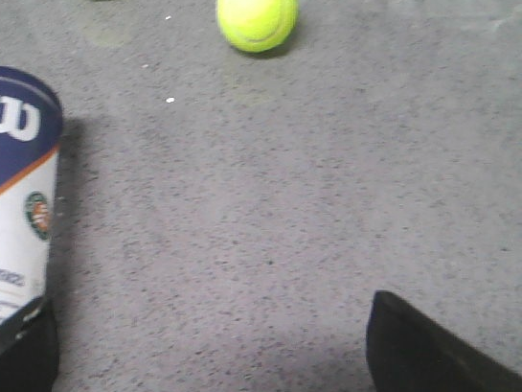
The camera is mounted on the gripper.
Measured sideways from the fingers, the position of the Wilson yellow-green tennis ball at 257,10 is 30 millimetres right.
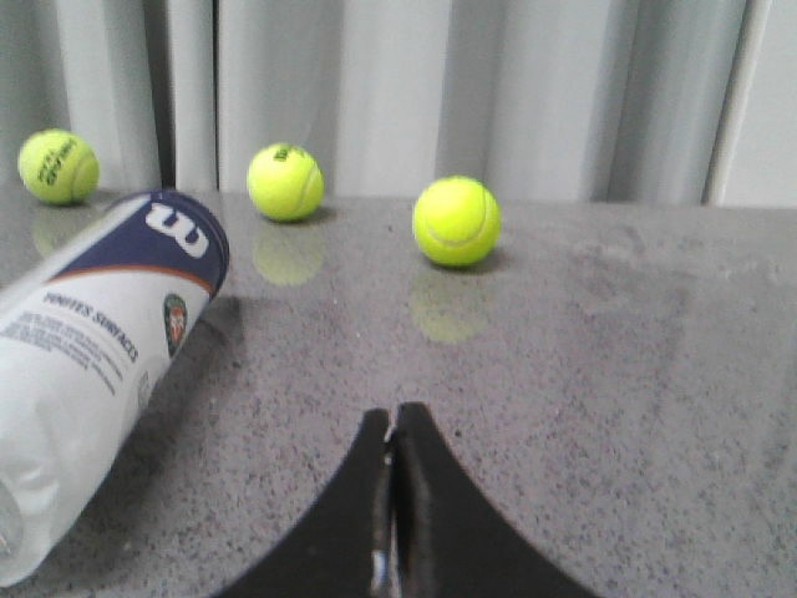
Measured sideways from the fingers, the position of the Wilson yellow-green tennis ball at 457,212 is 40 millimetres right.
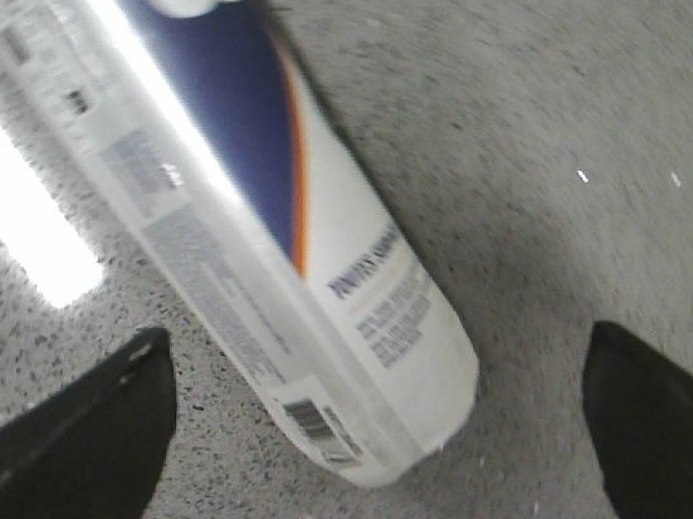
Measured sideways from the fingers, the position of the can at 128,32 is 71 millimetres left.
